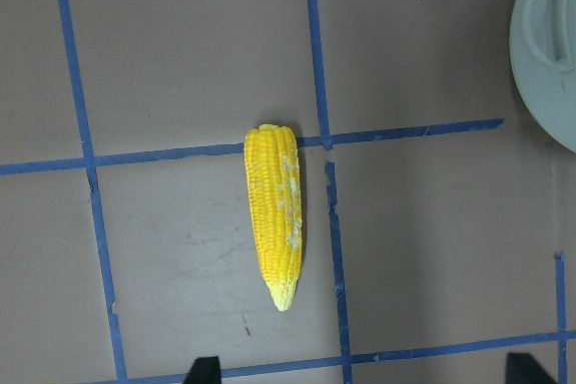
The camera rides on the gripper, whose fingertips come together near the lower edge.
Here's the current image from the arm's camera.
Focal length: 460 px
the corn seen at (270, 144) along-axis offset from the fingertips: 28.6 cm
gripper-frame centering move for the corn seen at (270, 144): 6.2 cm to the left and 7.9 cm up
